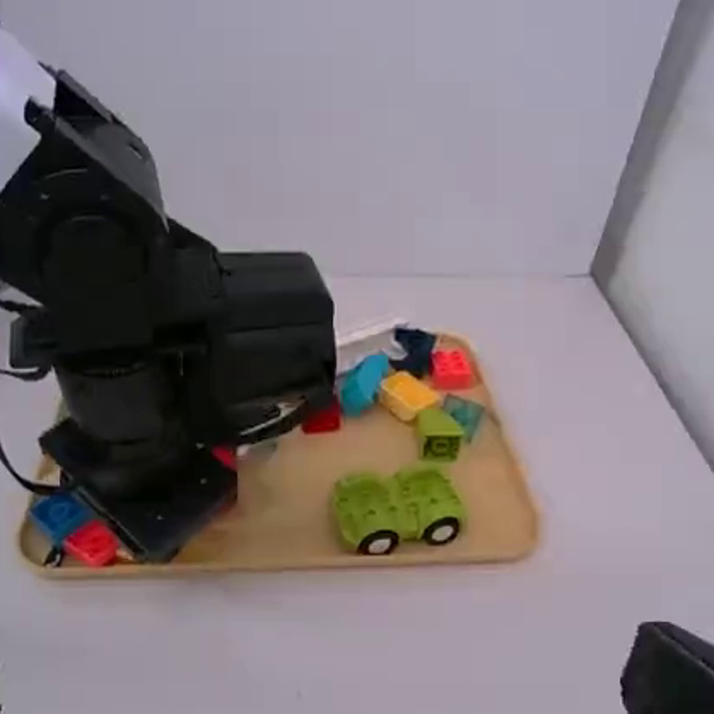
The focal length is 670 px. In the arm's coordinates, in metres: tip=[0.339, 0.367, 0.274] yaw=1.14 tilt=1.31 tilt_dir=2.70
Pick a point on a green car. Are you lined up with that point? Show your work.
Green car: at (398, 508)
Going straight down, the gripper lands: below the picture
Gap right in the picture ≈ 0.073 m
Gap up in the picture ≈ 0.275 m
Picture right, in the arm's axes = (cos(yaw), sin(yaw)) = (cos(1.14), sin(1.14)) = (0.418, 0.909)
Picture up, in the arm's axes = (-sin(yaw), cos(yaw)) = (-0.909, 0.418)
Move = gap right × picture right + gap up × picture up = 0.073 × (0.418, 0.909) + 0.275 × (-0.909, 0.418) = (-0.219, 0.181) m
Target = tip + move = (0.339, 0.367) + (-0.219, 0.181) = (0.120, 0.548) m
Distance to move = √((-0.219)² + 0.181²) = 0.284 m
Lined up (within 0.02 m)? 0.284 ≥ 0.02, so no
